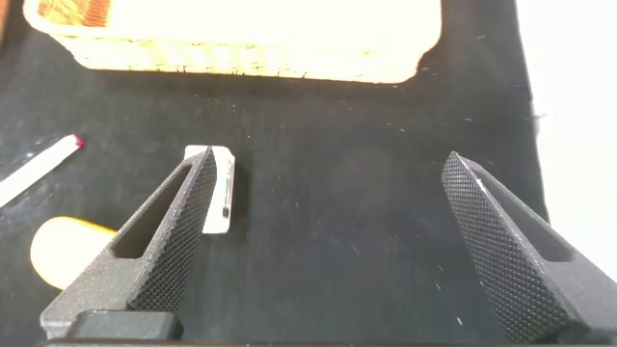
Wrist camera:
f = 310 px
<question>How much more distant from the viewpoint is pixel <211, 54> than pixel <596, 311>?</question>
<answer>About 10.0in</answer>
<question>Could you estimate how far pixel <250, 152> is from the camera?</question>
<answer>About 13.5in</answer>
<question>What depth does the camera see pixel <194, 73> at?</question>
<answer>About 14.2in</answer>
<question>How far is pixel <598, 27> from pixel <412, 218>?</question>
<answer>About 12.6in</answer>
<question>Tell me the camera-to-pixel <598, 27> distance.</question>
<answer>About 14.4in</answer>
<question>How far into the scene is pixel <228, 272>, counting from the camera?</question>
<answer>About 12.4in</answer>
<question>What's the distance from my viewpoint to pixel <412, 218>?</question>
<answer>About 12.9in</answer>
